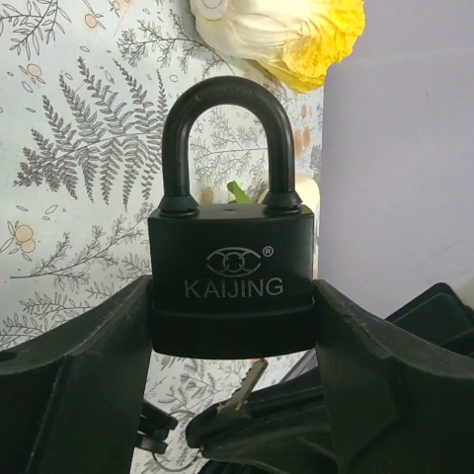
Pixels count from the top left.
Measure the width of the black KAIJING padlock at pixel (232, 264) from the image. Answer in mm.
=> approximately 50 millimetres
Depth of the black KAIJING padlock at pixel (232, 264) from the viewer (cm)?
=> approximately 11.8 centimetres
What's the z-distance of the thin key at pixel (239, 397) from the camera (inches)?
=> approximately 6.2 inches
